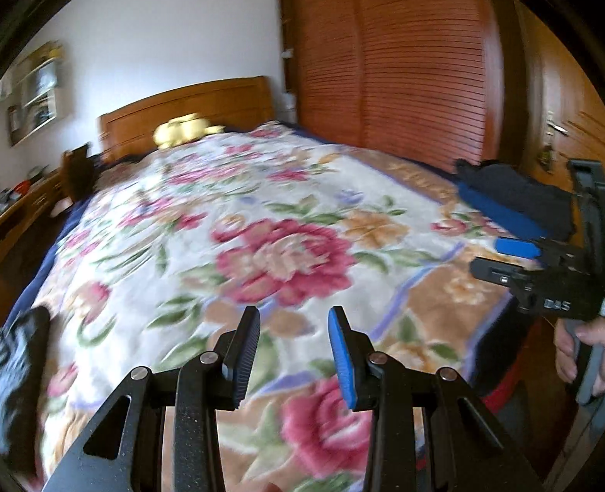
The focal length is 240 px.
> In terms of distance to the camera, which is greater: pixel <187, 300> or pixel <284, 238>?
Pixel <284, 238>
> Relative to the camera, is pixel <310, 199> farther off than pixel <417, 219>?
Yep
> Pixel <290, 131> vs pixel <214, 212>: is the first one nearer the camera?
Nope
> Give the depth of pixel <478, 149> relative to the camera.
55.2 centimetres
> Tell me the distance between pixel <284, 238> and pixel <310, 199>.
16.4 centimetres
